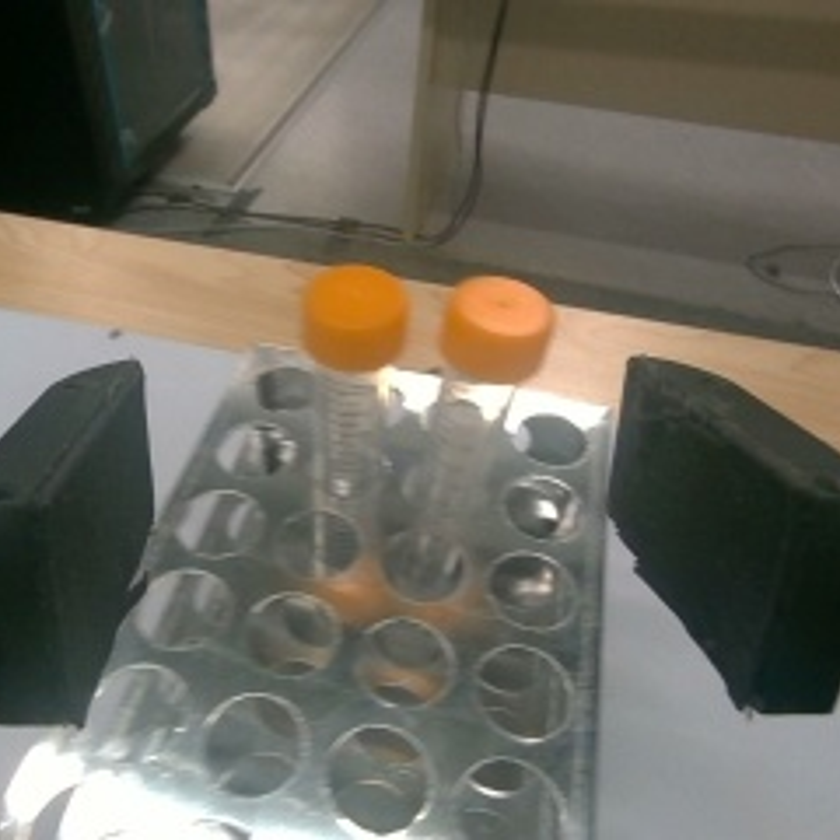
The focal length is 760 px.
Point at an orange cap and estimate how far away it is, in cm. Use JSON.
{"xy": [358, 306], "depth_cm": 14.4}
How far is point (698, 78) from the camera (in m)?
1.21
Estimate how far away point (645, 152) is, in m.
1.94
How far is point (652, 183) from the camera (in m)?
1.83
